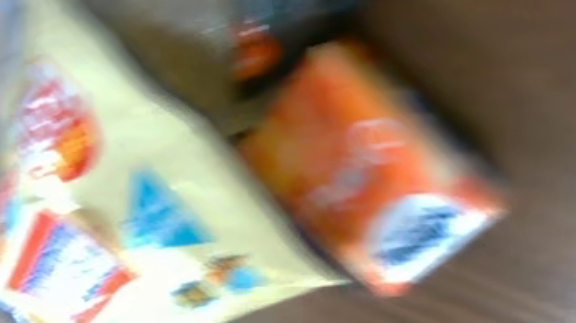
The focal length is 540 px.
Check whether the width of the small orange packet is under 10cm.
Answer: Yes
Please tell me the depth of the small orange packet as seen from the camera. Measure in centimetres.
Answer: 16.8cm
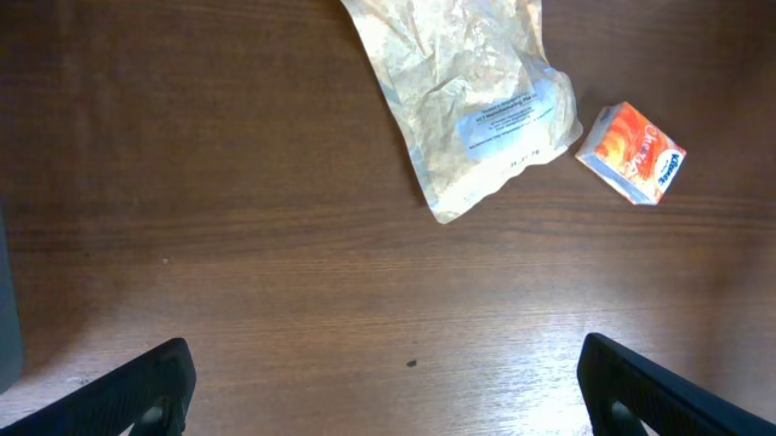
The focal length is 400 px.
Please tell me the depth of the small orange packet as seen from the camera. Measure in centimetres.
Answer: 30.8cm
